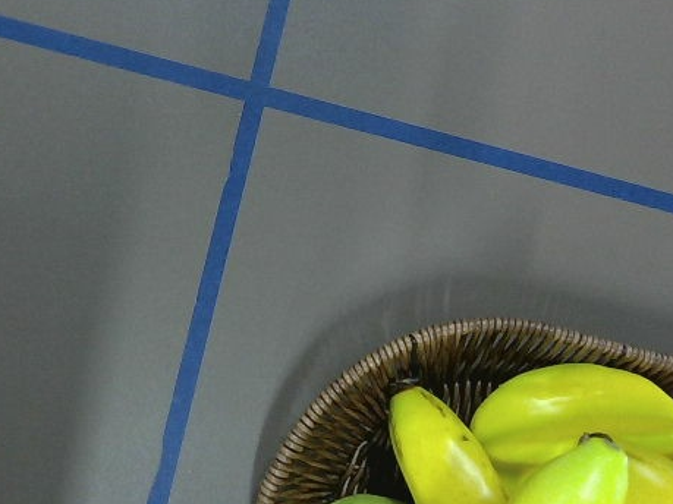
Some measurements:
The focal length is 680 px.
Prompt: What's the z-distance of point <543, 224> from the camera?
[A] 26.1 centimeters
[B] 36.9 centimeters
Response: B

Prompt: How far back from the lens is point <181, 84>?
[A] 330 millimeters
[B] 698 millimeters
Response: A

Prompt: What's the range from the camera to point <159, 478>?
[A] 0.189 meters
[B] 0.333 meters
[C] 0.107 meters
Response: B

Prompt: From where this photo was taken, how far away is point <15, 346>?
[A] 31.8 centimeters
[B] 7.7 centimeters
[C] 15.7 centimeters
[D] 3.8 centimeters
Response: A

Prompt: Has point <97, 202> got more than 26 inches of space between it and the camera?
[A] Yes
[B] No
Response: B

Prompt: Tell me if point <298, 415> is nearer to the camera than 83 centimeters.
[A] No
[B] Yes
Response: B

